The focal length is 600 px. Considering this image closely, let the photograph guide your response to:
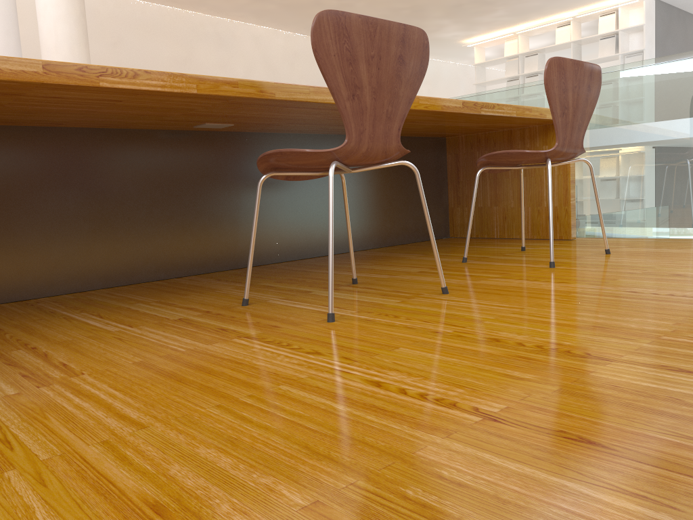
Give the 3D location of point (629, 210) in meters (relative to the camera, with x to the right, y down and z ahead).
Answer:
(1.31, -0.23, 2.77)

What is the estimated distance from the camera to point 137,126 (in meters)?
2.11

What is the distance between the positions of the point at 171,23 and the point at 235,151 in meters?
6.53

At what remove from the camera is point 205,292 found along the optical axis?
1889 mm

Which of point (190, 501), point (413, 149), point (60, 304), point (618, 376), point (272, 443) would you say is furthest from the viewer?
point (413, 149)

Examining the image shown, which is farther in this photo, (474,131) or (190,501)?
(474,131)

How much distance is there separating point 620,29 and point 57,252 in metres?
8.71

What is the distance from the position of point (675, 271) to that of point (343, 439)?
1.46 meters

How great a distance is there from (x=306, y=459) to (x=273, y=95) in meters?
1.24

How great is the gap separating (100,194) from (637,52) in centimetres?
853

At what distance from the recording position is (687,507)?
520mm

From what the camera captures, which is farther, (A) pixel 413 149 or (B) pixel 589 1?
(B) pixel 589 1

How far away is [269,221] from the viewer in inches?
101

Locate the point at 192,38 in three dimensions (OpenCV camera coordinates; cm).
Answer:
(-212, -305, 828)

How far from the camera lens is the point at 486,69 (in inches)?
505

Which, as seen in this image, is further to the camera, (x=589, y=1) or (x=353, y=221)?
(x=589, y=1)

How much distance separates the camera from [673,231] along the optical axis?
265 centimetres

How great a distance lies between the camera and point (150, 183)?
7.25ft

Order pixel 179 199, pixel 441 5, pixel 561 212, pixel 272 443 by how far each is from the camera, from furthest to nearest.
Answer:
1. pixel 441 5
2. pixel 561 212
3. pixel 179 199
4. pixel 272 443

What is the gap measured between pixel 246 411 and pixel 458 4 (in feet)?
28.3

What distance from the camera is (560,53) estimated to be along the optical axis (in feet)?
38.6

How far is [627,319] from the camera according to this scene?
3.99 feet

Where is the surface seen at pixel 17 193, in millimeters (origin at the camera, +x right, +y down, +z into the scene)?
(-1050, -211, 1918)
